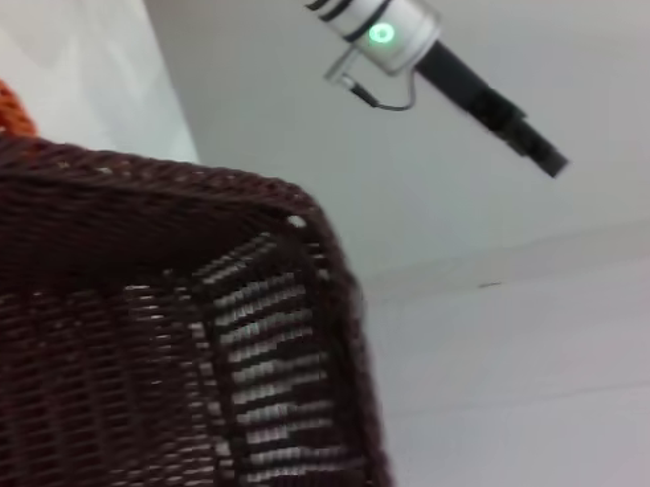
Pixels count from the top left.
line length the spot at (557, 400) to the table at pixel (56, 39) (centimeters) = 72
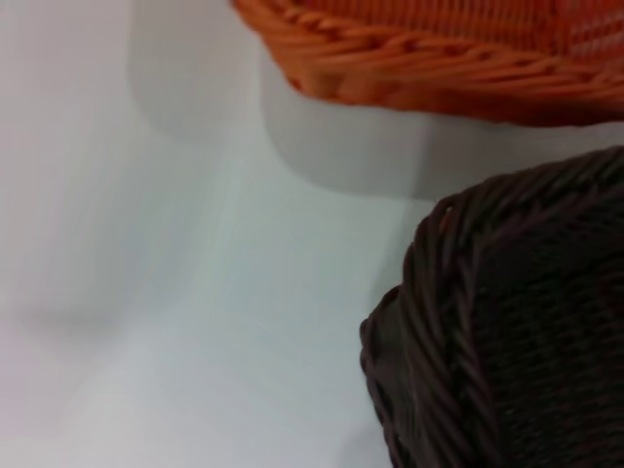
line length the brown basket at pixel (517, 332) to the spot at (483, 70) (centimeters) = 14
